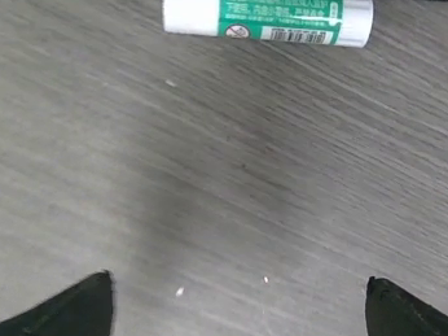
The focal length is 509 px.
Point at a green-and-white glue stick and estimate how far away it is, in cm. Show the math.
Pixel: (267, 13)
Edge pixels: (161, 4), (372, 21)
Apparent size = sqrt((372 - 161)^2 + (21 - 4)^2) = 212 px
True size ≈ 8.0 cm
Depth = focal length * true size / apparent size = 509 * 8.0 / 212 = 19.2 cm
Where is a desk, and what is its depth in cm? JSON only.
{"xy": [245, 178], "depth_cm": 22.2}
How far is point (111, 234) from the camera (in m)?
0.222
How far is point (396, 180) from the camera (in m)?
0.227
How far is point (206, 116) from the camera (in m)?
0.216
